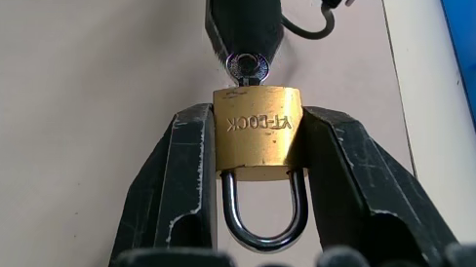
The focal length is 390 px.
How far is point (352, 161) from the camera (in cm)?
7.2
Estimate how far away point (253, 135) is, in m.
0.094
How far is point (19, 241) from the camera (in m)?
0.153
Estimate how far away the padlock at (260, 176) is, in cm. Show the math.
Physical span ≈ 4.0 cm
Edges: (257, 85), (264, 252)
Apparent span = √((264 - 257)² + (252 - 85)²) = 167 px
Depth = focal length × physical span / apparent span = 390 × 4.0 / 167 = 9.3 cm
